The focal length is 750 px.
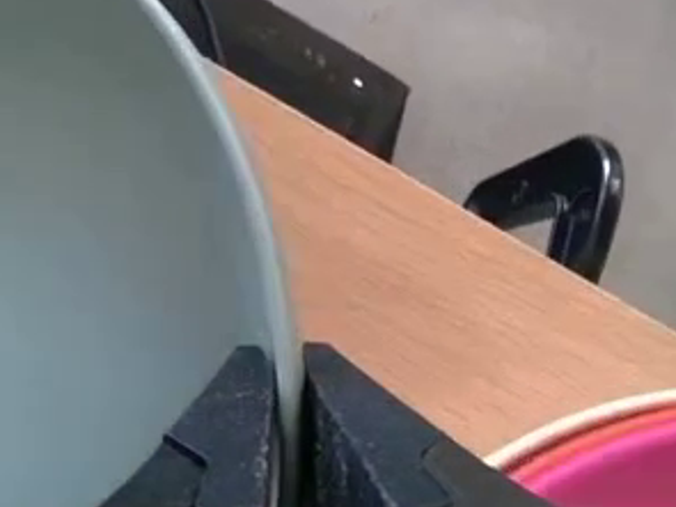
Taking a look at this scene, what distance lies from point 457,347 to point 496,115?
1140 millimetres

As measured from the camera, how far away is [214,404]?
0.082m

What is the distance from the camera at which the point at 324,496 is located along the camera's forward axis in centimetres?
8.3

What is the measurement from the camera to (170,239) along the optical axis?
11.7cm

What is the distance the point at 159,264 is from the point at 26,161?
33mm

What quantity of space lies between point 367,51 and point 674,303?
25.34 inches

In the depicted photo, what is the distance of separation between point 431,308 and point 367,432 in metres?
0.108

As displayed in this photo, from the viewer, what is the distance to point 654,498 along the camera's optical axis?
155mm

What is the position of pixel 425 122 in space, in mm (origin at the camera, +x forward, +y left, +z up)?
(1244, -135, 212)

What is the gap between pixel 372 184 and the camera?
18.3 cm

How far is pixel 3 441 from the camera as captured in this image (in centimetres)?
12.9

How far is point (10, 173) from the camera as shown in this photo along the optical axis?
5.00 inches

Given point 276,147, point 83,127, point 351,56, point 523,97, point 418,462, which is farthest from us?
point 523,97

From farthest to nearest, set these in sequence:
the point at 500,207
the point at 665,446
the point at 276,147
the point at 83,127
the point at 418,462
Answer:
the point at 500,207 > the point at 276,147 > the point at 665,446 > the point at 83,127 > the point at 418,462

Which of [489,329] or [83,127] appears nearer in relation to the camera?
[83,127]

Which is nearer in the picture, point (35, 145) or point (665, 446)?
point (35, 145)

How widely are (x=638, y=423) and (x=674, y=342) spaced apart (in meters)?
0.050

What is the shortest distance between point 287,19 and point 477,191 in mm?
346

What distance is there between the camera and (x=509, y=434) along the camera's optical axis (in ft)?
0.607

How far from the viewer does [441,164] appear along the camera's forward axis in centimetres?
124.1

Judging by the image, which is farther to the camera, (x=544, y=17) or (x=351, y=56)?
(x=544, y=17)

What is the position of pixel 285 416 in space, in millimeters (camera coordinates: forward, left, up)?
(91, 7, -20)

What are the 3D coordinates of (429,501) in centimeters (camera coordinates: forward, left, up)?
(6.4, -0.7, -2.1)
